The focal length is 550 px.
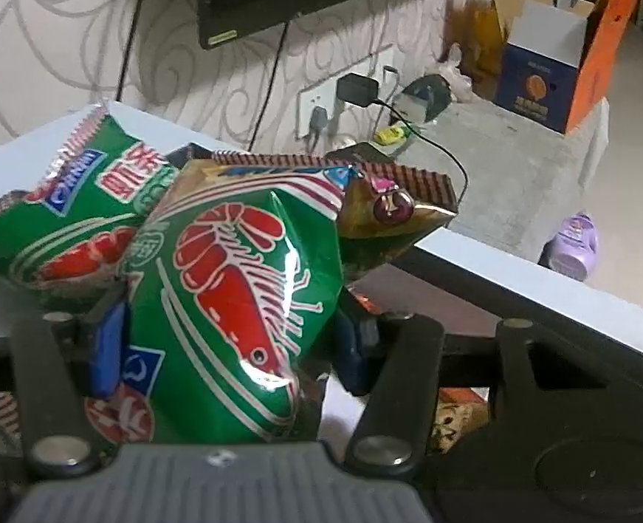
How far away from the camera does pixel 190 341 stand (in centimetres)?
11.1

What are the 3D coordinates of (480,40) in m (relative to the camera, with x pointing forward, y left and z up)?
(1.361, -0.453, 0.574)

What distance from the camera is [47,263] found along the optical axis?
7.44 inches

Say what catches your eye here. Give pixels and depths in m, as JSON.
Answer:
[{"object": "small brown packet", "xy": [393, 215], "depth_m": 0.136}]

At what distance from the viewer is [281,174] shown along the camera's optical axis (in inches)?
5.30

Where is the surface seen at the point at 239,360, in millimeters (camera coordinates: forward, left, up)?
(109, 16, -20)

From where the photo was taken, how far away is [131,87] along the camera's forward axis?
57.5 cm

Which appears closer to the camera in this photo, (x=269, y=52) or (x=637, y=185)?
(x=269, y=52)

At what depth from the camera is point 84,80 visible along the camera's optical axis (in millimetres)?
518

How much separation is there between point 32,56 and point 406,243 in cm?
47.0

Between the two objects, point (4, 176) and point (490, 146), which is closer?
point (4, 176)

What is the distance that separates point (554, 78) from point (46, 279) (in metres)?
1.246

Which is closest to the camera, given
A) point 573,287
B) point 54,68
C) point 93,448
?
point 93,448

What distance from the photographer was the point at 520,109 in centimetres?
126.2

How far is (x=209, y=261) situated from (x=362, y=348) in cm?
3.8

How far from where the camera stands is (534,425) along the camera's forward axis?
0.229ft

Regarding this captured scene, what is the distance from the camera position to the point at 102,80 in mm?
537

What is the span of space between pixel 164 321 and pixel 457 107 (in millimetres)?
1260
